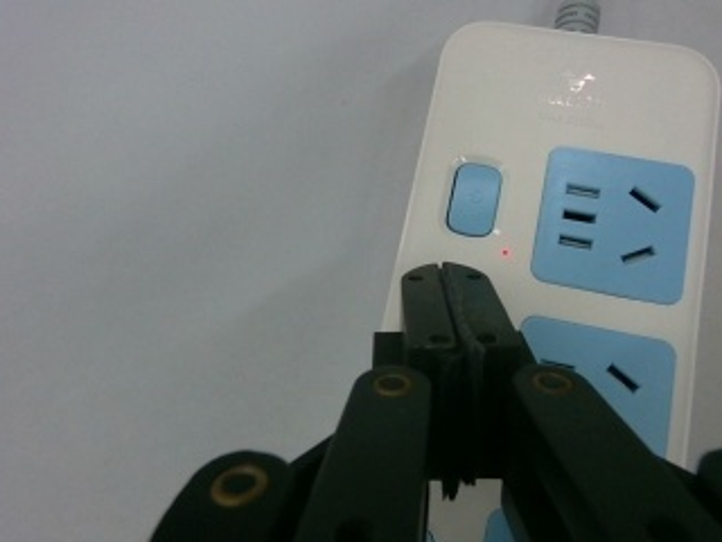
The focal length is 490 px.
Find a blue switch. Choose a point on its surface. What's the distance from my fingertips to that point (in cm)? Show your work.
Where the fingertips would meet: at (446, 299), depth: about 11.2 cm
Blue switch: at (474, 199), depth: about 12.0 cm
Forward = object depth - fingertip depth = 12.0 - 11.2 = 0.8 cm
Right of the fingertips: about 0.8 cm
Down from the fingertips: about -2.4 cm
Total distance = sqrt(forward^2 + right^2 + down^2) = sqrt(0.8^2 + 0.8^2 + (-2.4)^2) = 2.7 cm
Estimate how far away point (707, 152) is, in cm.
11.7
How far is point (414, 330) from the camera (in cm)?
8.0
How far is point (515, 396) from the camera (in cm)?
7.0
